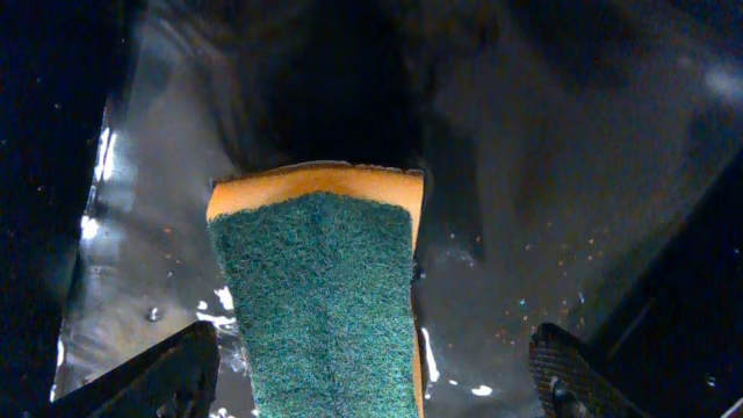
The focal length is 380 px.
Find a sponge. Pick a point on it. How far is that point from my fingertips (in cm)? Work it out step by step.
Where the fingertips would meet: pixel (371, 343), depth: about 9.5 cm
Sponge: pixel (314, 222), depth: about 9.1 cm
Forward = object depth - fingertip depth = 9.1 - 9.5 = -0.4 cm
Right of the fingertips: about -1.4 cm
Down from the fingertips: about -3.1 cm
Total distance = sqrt(forward^2 + right^2 + down^2) = sqrt((-0.4)^2 + (-1.4)^2 + (-3.1)^2) = 3.4 cm
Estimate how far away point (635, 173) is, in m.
0.12
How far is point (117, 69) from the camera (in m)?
0.10
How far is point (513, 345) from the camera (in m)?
0.14
